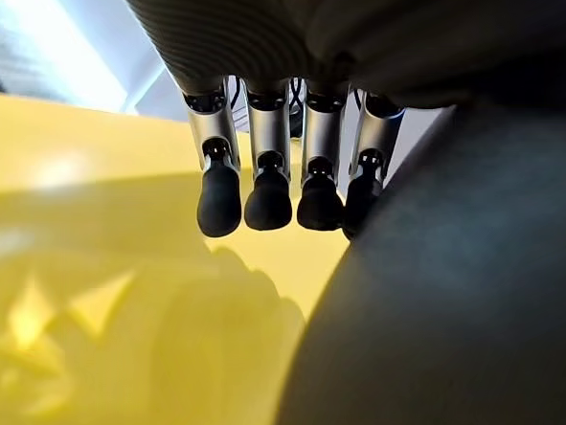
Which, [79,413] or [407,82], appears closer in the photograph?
[407,82]

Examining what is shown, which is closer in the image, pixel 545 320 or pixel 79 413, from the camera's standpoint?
pixel 545 320

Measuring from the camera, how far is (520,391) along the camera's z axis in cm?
3.9

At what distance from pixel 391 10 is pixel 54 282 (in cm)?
13.9

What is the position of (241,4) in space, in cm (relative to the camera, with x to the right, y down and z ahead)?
(-0.8, -4.0, 6.0)

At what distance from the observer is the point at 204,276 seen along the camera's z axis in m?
0.165

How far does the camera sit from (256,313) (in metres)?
0.172

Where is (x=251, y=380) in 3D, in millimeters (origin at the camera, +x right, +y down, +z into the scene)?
(-16, 83, 144)

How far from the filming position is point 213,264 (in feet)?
0.568

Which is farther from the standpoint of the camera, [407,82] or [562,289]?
[407,82]

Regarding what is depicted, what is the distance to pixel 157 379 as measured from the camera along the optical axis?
118mm

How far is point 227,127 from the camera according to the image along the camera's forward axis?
123 millimetres

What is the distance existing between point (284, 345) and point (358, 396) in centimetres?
12.0

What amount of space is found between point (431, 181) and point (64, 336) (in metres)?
0.130

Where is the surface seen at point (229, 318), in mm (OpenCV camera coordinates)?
(-29, 57, 159)

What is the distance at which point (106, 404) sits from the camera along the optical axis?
10.3 centimetres

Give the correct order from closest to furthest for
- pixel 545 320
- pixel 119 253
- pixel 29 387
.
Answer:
pixel 545 320 → pixel 29 387 → pixel 119 253

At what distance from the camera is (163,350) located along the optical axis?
12.7cm

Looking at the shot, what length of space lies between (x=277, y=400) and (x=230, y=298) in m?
0.057

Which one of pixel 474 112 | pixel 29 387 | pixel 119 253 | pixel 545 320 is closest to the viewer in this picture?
pixel 545 320

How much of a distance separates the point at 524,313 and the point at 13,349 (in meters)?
0.137

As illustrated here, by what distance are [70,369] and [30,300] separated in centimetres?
2.9

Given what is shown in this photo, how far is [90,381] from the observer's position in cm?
10.5
